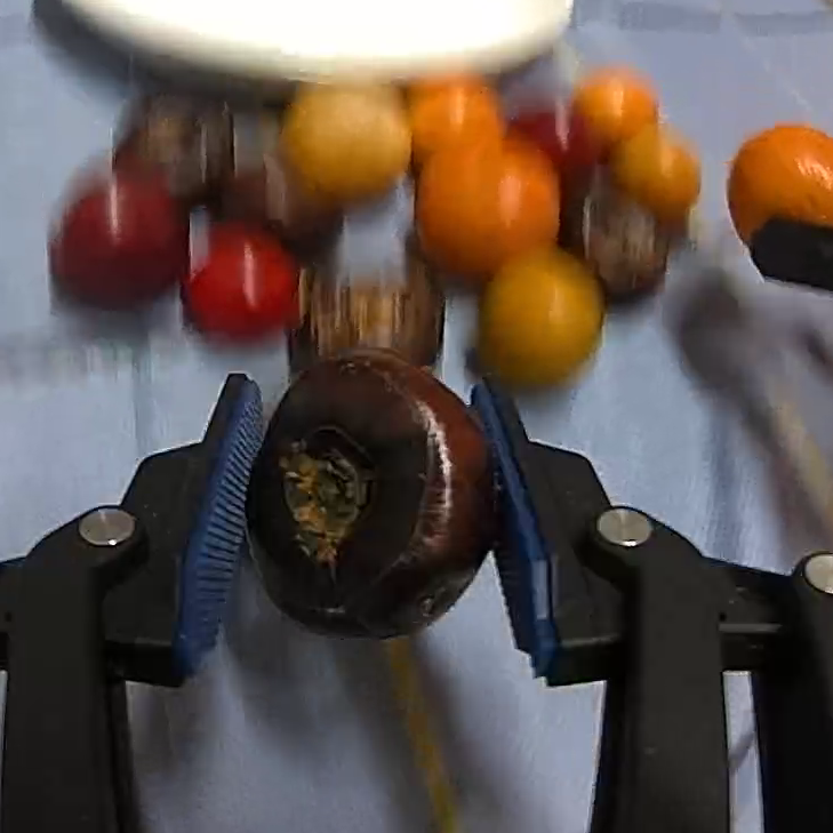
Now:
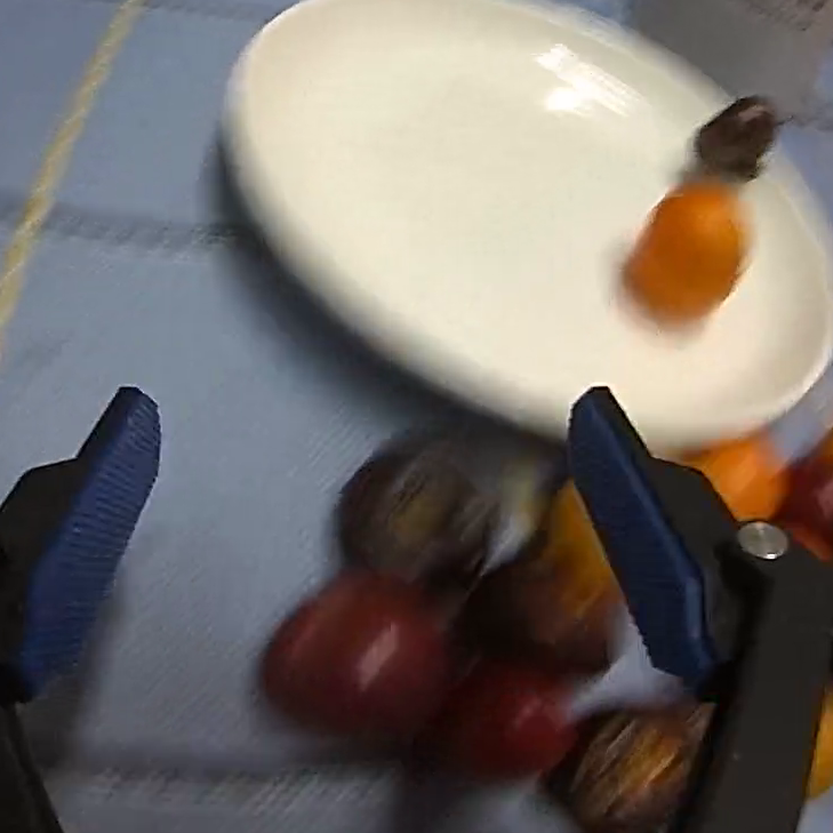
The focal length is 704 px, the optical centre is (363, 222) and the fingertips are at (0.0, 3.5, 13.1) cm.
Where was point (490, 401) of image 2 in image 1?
[252, 69]
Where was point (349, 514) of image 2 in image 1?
[120, 149]
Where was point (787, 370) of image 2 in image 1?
[516, 35]
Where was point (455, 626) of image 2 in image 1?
[205, 217]
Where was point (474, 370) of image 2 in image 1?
[242, 51]
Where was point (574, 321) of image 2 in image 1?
[326, 15]
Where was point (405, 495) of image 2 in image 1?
[159, 125]
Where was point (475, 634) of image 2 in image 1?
[219, 217]
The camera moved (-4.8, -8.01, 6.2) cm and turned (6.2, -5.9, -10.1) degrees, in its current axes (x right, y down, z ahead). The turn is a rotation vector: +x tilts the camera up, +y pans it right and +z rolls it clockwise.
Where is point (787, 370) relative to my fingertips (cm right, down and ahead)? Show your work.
In image 1: (516, 35)
Lens distortion: too large to triangulate
Depth ≈ 21.1 cm
Right of the camera ≈ 14.9 cm
Down from the camera ≈ 5.2 cm
From the fingertips = (right, down, depth) - fingertips = (14.9, 5.2, 21.1) - (0.0, 3.5, 13.1) = (14.9, 1.7, 8.0) cm
Between the fingers? no
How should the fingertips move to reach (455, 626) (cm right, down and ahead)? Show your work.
In image 1: (205, 217)
Lens distortion: too large to triangulate
Depth ≈ 13.9 cm
Right of the camera ≈ 2.1 cm
Down from the camera ≈ 9.1 cm
From the fingertips = (right, down, depth) - fingertips = (2.1, 9.1, 13.9) - (0.0, 3.5, 13.1) = (2.1, 5.6, 0.8) cm
Between the fingers? no
